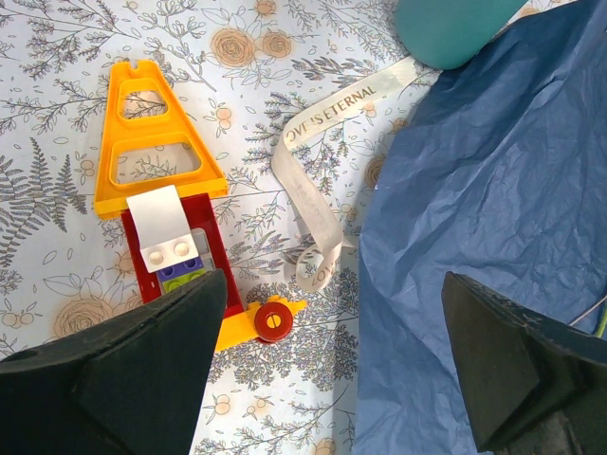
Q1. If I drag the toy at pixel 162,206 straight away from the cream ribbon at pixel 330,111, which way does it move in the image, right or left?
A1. Left

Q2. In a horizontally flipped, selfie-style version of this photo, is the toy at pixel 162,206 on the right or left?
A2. Right

